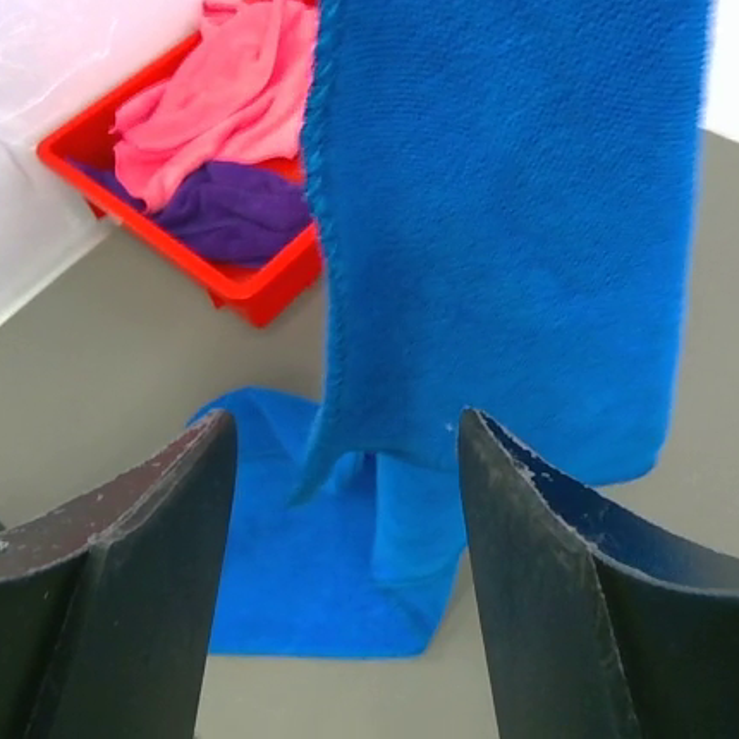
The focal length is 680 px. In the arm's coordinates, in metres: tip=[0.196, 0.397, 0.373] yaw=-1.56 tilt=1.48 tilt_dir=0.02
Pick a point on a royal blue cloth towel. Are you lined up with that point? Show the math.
Royal blue cloth towel: pixel (303, 592)
Where the gripper would land if it went straight down: (394, 670)
Error right in the picture ≈ -0.062 m
Error up in the picture ≈ 0.051 m
Picture right, in the arm's axes = (cos(yaw), sin(yaw)) = (cos(-1.56), sin(-1.56)) = (0.011, -1.000)
Picture up, in the arm's axes = (-sin(yaw), cos(yaw)) = (1.000, 0.011)
Move = error right * picture right + error up * picture up = -0.062 * (0.011, -1.000) + 0.051 * (1.000, 0.011) = (0.050, 0.063) m
Goal = tip + move = (0.196, 0.397) + (0.050, 0.063) = (0.246, 0.460) m
Length of the move = sqrt(0.050^2 + 0.063^2) = 0.080 m
Lined up (within 0.02 m)? 0.080 >= 0.02, so no
